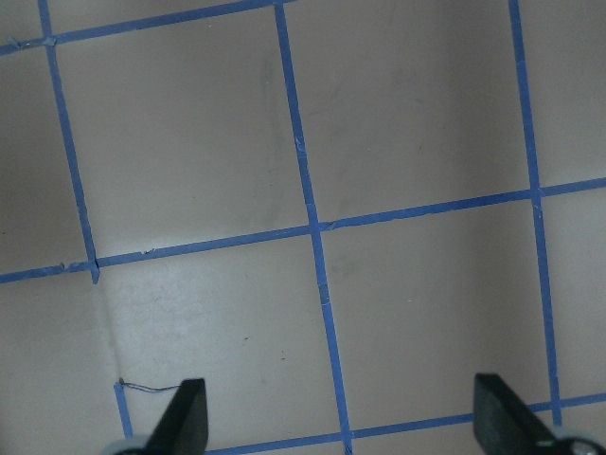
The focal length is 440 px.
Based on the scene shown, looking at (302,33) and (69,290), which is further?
(69,290)

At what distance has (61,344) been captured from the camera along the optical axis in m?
0.50

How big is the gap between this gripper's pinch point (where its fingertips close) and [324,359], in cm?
34.5

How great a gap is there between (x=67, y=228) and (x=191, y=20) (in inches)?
10.22

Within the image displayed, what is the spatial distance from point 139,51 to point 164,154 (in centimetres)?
10.8

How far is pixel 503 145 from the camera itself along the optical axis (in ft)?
1.52

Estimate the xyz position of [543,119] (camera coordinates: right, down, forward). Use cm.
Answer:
(25.0, -11.3, 46.0)

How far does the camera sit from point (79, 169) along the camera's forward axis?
473 millimetres

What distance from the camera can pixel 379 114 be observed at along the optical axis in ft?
1.52

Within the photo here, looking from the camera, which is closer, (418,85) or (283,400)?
(418,85)

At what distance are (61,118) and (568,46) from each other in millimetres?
536

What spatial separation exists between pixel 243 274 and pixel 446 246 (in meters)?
0.22

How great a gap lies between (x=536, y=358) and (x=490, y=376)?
0.41 metres

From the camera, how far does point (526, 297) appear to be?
481mm

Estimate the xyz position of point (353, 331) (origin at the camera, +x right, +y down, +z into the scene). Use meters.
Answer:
(0.054, 0.115, 0.489)

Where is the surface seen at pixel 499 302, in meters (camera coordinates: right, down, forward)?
(0.213, 0.082, 0.482)

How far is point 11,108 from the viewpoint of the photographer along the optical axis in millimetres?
467

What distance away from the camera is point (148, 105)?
0.47m

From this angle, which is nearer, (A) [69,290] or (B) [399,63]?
(B) [399,63]

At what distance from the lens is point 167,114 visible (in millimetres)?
466

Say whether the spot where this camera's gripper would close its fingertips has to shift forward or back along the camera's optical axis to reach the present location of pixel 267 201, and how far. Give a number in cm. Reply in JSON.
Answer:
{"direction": "forward", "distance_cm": 31.4}

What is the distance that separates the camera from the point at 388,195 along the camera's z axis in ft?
1.55

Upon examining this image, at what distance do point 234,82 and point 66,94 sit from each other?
0.18m

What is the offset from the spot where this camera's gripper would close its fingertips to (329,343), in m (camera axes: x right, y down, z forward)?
(0.015, 0.072, 0.331)

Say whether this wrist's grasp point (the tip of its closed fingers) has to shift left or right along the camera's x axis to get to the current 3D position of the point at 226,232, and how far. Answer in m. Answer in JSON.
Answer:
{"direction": "left", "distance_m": 0.097}
